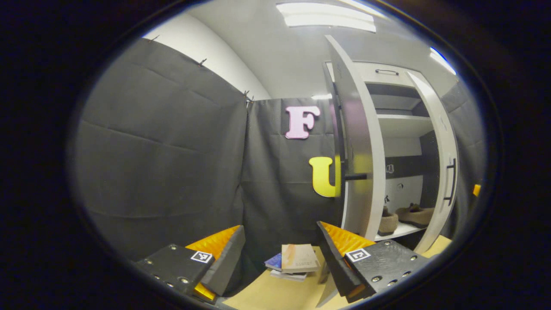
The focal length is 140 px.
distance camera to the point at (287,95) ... 123.1 in
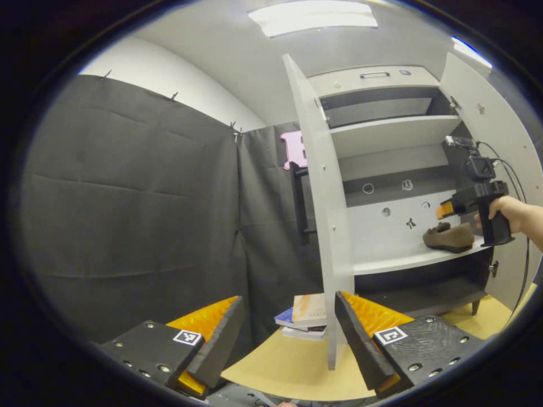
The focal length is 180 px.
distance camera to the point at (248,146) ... 53.4 in
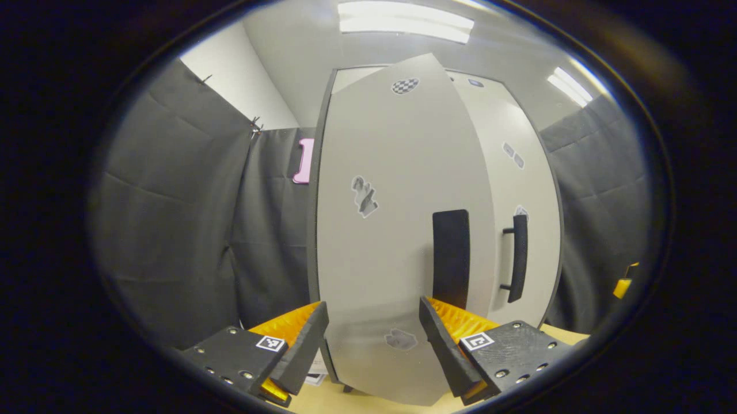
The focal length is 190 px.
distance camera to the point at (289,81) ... 71.8 in
